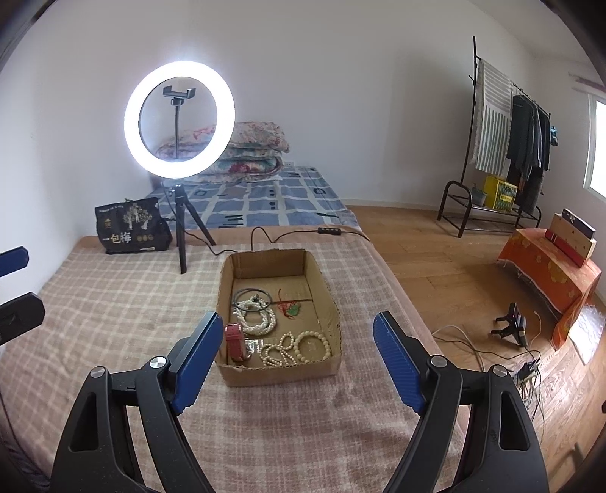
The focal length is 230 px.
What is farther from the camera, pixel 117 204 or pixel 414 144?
pixel 414 144

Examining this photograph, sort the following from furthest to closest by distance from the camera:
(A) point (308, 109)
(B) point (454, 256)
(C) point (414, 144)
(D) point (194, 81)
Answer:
(C) point (414, 144) > (A) point (308, 109) > (B) point (454, 256) > (D) point (194, 81)

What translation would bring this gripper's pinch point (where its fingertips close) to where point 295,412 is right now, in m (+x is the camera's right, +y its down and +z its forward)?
(-0.005, 0.170, 0.122)

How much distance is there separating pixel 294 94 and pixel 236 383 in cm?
168.2

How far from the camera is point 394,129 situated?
1.53m

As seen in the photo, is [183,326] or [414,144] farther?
[414,144]

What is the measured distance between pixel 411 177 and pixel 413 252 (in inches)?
33.61

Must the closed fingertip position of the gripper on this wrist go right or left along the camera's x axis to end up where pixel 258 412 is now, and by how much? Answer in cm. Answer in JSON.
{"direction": "left", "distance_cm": 5.3}

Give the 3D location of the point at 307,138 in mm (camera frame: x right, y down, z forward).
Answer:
(70, -818, 1550)

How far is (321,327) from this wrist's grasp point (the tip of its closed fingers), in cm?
26.4

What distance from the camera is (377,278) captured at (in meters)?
0.49

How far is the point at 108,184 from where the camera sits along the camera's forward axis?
2.322 ft

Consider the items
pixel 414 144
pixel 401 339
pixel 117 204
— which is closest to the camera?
pixel 401 339

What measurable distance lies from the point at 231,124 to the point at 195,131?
856 millimetres

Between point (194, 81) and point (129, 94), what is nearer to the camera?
point (194, 81)

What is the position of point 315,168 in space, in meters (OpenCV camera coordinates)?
(0.129, -0.625, 1.669)

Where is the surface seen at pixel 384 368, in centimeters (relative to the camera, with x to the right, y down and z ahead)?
(13.4, 17.8, 31.0)

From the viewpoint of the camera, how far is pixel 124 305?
1.248 feet

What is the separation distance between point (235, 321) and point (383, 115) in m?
1.76

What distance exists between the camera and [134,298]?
0.40m

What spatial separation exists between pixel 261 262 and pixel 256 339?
17.3 cm

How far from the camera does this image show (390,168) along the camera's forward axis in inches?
67.18

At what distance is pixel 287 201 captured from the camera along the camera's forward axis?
3.087 ft

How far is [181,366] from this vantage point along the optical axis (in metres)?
0.07

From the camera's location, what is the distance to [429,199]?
73.10 inches

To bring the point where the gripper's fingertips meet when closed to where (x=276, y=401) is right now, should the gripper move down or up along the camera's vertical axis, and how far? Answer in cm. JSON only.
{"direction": "down", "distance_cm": 16.2}

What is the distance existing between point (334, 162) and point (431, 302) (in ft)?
3.98
